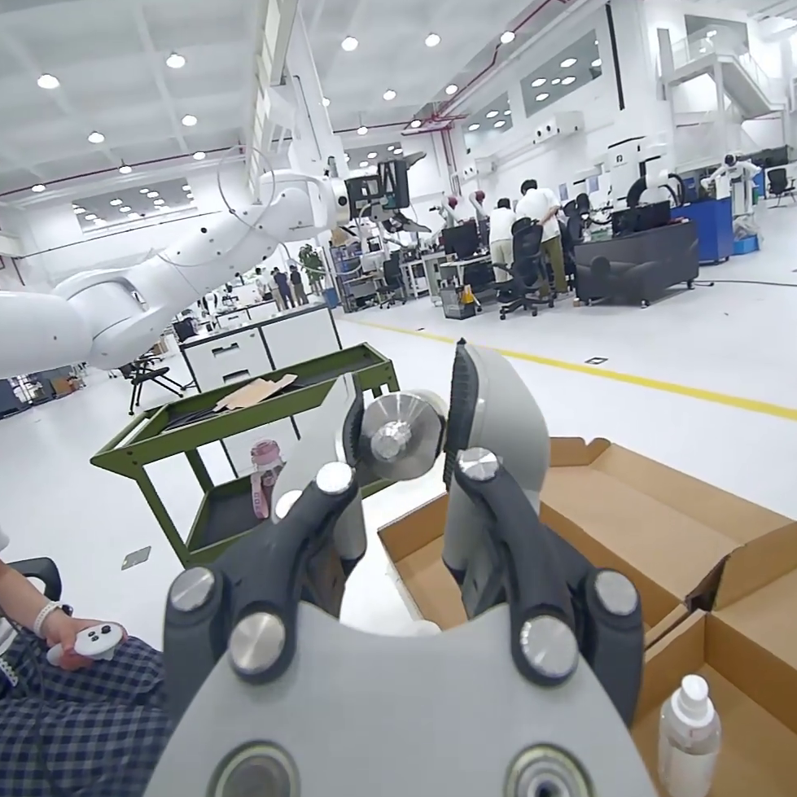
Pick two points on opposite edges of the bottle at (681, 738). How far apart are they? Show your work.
True span ≈ 4.1 cm
Endpoints: (657, 737), (721, 740)
Apparent span = sqrt((721 - 657)^2 + (740 - 737)^2) = 64 px
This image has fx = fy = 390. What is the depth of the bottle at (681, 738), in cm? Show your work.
Depth = focal length * true span / apparent span = 390 * 4.1 / 64 = 25.0 cm
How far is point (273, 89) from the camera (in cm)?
482.4
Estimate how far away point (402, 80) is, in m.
6.25
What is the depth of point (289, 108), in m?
4.88
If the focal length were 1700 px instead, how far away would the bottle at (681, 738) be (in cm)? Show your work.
Depth = focal length * true span / apparent span = 1700 * 4.1 / 64 = 108.9 cm
